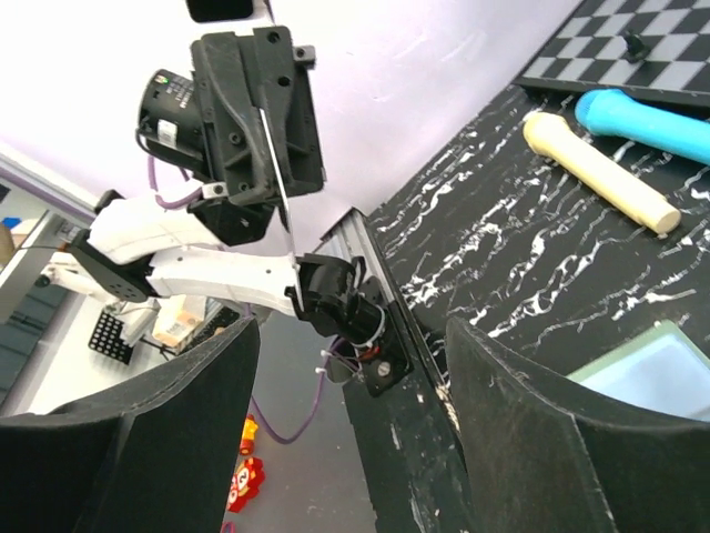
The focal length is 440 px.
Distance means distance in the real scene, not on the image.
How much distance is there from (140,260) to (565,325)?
49.5cm

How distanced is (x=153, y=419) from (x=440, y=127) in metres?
0.785

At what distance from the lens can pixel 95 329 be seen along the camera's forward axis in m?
2.625

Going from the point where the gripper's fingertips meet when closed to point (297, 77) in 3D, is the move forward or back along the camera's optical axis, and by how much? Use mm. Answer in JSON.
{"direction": "forward", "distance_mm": 121}

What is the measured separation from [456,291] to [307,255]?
7.57 inches

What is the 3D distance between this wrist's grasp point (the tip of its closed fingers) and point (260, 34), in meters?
0.197

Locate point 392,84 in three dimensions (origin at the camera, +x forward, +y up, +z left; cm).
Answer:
(72.3, 31.0, -6.1)

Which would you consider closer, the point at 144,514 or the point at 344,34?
the point at 144,514

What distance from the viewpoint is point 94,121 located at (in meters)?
0.673

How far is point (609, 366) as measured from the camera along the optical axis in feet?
1.184

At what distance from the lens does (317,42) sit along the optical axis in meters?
0.667

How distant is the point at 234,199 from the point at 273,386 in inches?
21.20

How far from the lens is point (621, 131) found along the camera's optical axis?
18.07 inches

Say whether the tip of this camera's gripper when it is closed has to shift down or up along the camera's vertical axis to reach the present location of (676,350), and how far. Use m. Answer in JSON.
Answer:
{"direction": "down", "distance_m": 0.042}

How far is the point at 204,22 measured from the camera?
10.76 inches

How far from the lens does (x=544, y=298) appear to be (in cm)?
45.1

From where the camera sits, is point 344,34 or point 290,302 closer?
point 290,302

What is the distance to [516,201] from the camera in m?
0.554

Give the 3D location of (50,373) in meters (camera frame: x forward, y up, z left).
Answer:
(2.298, -0.548, 1.631)

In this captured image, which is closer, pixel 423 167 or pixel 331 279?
pixel 331 279

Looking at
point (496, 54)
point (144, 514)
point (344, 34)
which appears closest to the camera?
point (144, 514)

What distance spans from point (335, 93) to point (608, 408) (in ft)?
2.358

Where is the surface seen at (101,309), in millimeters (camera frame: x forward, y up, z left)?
(2790, -247, 1643)

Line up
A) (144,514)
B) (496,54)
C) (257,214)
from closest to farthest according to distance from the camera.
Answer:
(144,514) → (257,214) → (496,54)

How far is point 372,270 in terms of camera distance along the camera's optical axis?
709mm

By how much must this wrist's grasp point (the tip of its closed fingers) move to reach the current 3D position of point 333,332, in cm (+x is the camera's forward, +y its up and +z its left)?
(40.9, -5.9, 2.7)

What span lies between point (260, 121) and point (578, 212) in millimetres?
388
